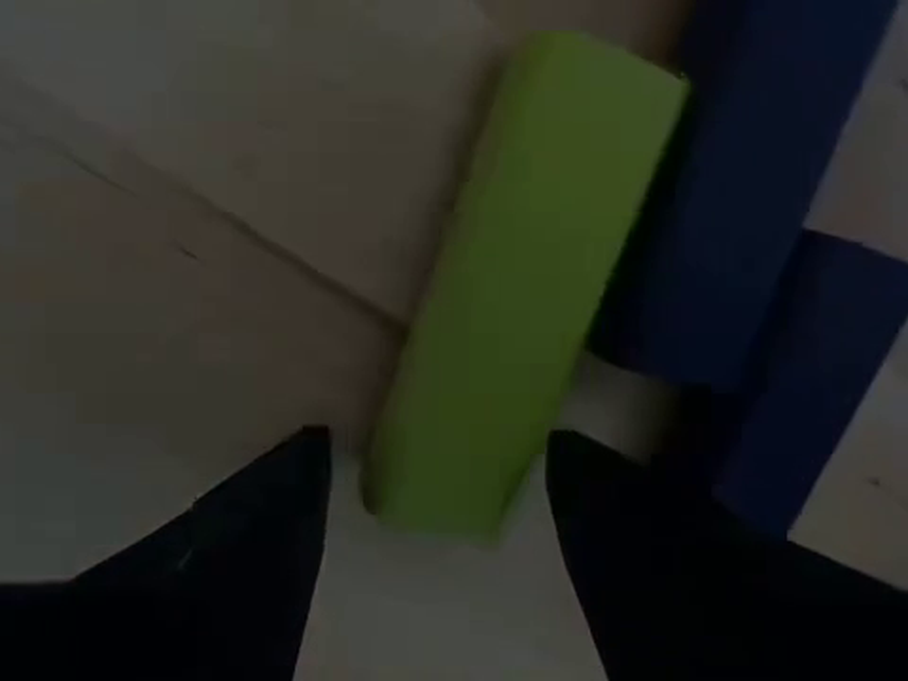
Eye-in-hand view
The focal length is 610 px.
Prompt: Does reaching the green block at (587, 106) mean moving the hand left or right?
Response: right

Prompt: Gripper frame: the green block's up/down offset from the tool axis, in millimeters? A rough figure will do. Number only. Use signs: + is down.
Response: -57

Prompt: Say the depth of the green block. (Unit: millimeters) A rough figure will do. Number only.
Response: 77

